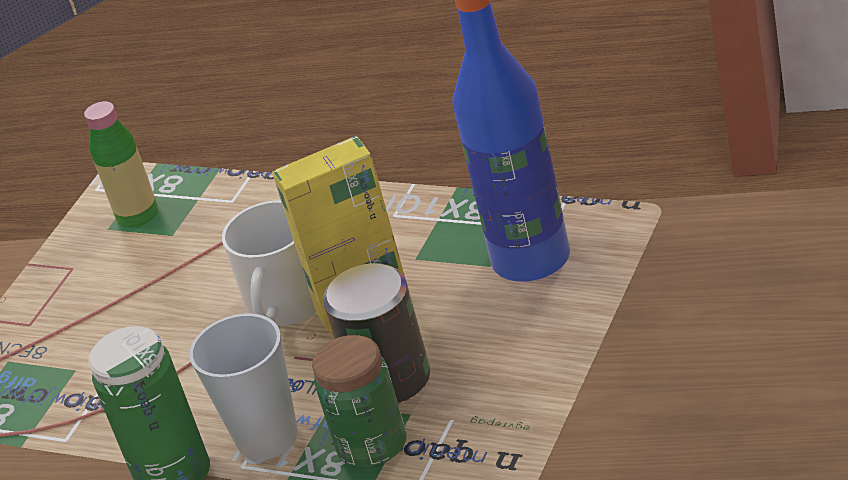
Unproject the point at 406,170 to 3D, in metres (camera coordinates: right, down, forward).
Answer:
(-0.032, -0.126, 3.687)

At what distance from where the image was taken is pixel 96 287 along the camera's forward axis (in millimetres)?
2022

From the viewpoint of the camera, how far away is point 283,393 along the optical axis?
1744 mm

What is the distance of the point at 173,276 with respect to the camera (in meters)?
2.01

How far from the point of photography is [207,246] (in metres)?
2.04

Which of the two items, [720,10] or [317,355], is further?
[720,10]

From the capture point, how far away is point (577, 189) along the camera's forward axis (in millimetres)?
3538

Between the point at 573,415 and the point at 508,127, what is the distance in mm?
258

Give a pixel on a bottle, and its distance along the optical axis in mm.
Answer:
(120, 167), 2043 mm

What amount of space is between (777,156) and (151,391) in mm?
2011

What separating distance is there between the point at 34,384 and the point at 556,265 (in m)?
0.51

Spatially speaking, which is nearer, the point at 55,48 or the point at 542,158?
the point at 542,158

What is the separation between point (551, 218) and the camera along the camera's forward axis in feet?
6.11

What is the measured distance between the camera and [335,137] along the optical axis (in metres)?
3.82

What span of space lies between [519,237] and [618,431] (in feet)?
0.76

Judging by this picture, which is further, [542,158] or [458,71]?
[458,71]

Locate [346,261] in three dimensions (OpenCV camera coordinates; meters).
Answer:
(-0.071, 0.020, 1.855)

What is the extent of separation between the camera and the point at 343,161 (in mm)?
1803
